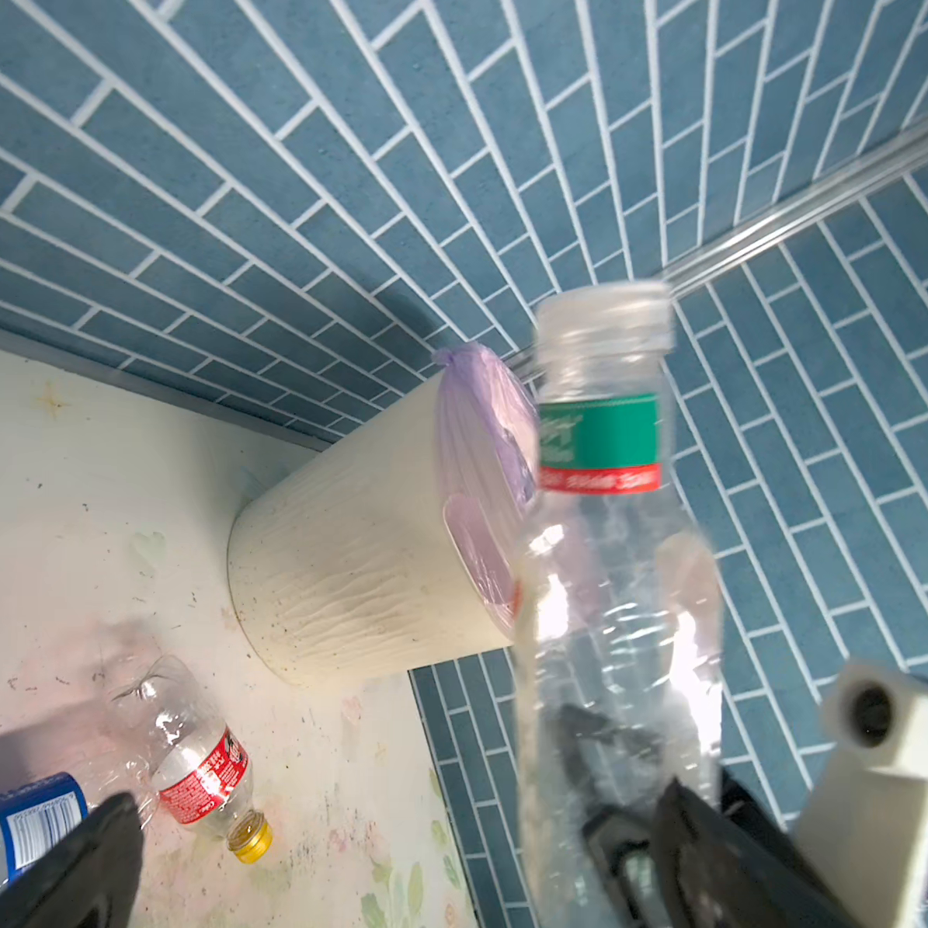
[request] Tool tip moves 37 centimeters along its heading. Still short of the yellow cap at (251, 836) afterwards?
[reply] No.
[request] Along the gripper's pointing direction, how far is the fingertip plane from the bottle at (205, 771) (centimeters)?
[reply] 19.2 centimeters.
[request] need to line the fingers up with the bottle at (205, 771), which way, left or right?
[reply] Left.
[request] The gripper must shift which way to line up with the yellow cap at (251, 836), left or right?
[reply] Left.
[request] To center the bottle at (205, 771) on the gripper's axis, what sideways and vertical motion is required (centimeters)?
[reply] Left: 13.0 centimeters, then down: 23.1 centimeters.
